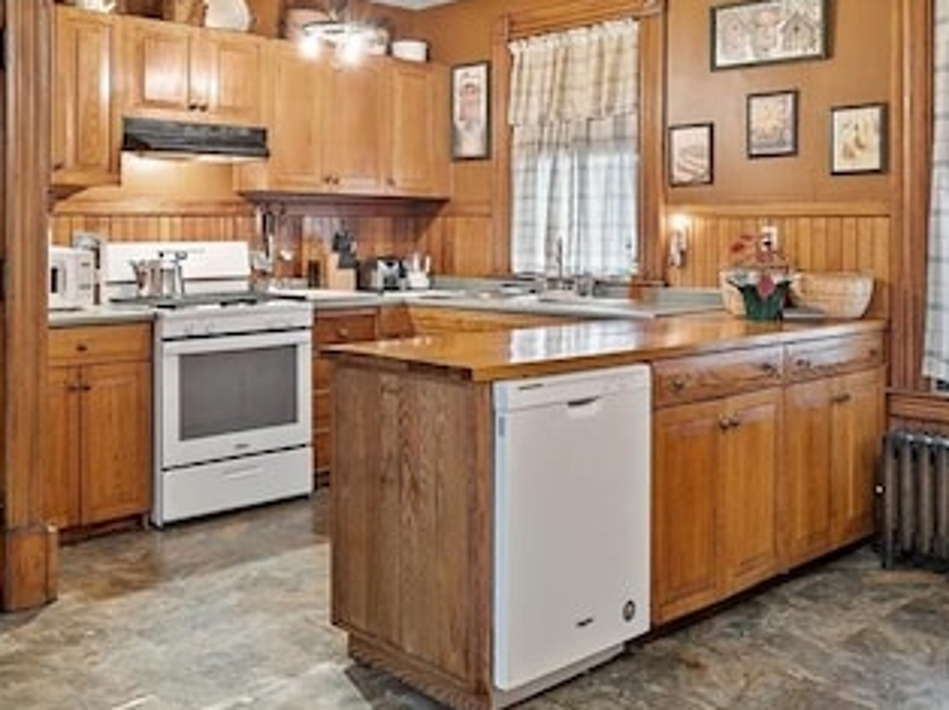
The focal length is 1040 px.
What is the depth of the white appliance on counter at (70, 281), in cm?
469.9
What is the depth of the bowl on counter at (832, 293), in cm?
438.3
